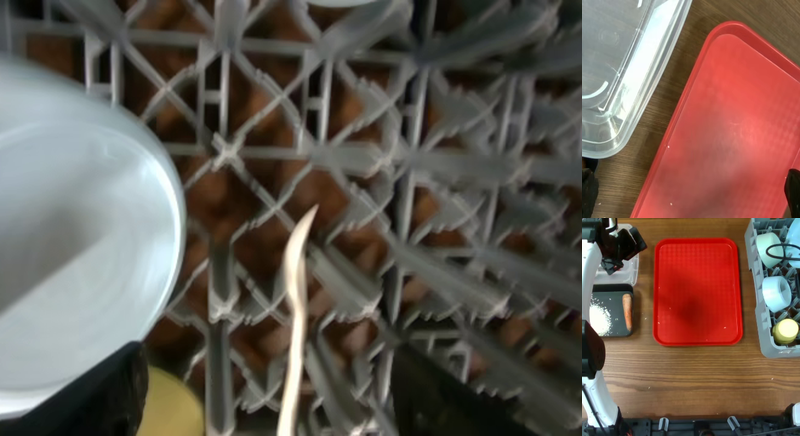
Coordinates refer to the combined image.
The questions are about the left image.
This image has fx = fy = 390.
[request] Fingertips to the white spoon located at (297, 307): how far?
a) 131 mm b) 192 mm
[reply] a) 131 mm
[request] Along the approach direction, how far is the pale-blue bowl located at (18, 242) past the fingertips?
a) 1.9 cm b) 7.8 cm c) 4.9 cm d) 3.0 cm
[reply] a) 1.9 cm
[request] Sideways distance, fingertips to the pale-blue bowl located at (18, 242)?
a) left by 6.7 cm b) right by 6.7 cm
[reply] a) left by 6.7 cm
